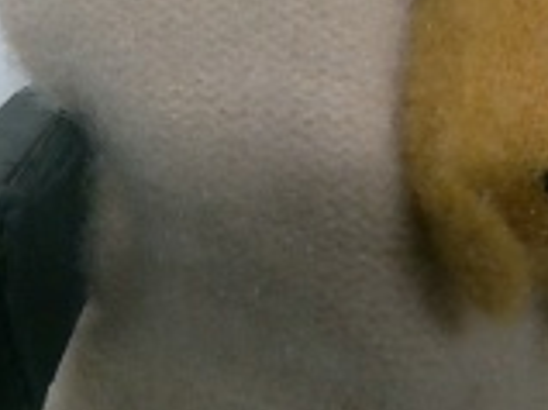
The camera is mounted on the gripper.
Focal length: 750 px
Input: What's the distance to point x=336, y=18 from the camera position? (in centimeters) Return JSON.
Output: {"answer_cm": 7.5}
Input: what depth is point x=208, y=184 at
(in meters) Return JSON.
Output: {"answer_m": 0.079}
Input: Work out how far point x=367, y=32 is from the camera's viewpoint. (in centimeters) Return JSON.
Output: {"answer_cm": 7.6}
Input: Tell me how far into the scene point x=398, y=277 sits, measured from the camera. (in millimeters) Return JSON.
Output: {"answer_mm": 79}
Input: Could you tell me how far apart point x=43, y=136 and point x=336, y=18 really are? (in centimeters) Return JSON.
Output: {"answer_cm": 3.7}
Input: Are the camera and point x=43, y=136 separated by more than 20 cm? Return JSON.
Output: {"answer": false}
